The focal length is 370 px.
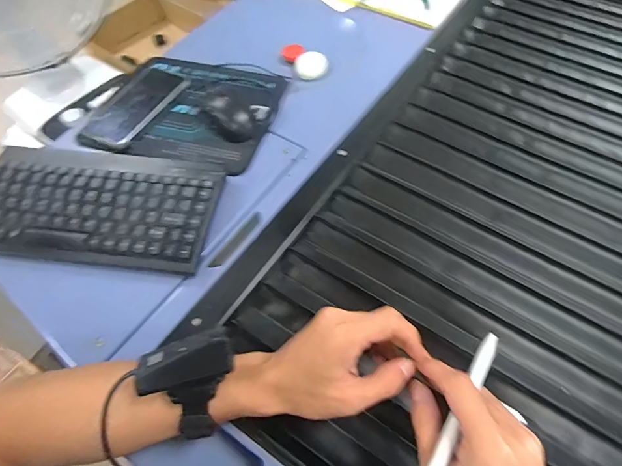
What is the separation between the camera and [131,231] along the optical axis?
0.411 metres

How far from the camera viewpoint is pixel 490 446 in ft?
0.720

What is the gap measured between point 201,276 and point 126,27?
1015mm

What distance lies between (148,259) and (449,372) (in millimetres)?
313

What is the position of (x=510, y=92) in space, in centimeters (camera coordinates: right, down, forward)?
(30.7, -21.7, 55.4)

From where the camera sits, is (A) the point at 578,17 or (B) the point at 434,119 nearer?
(B) the point at 434,119

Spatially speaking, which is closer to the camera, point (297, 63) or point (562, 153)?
point (562, 153)

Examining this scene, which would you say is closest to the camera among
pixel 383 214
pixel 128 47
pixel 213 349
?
pixel 213 349

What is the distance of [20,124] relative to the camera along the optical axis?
40.76 inches

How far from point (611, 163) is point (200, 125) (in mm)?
565

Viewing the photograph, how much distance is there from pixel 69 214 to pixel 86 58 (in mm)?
754

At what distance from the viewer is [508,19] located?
2.114 feet

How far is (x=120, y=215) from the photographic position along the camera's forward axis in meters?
0.420

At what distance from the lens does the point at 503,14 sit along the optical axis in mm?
651

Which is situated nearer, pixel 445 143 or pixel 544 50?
pixel 445 143

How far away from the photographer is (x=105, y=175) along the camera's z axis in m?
0.448

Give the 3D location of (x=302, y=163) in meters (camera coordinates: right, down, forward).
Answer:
(-0.011, -0.094, 0.489)

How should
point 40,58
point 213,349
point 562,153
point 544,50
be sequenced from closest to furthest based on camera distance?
point 213,349 < point 562,153 < point 544,50 < point 40,58

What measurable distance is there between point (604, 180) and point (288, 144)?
0.422 metres

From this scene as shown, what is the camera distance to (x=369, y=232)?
0.438 metres

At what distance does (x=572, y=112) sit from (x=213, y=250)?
1.786 feet

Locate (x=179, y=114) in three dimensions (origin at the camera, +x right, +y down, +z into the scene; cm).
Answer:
(-19.3, -17.4, 54.3)

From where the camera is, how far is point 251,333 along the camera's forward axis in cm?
38.0
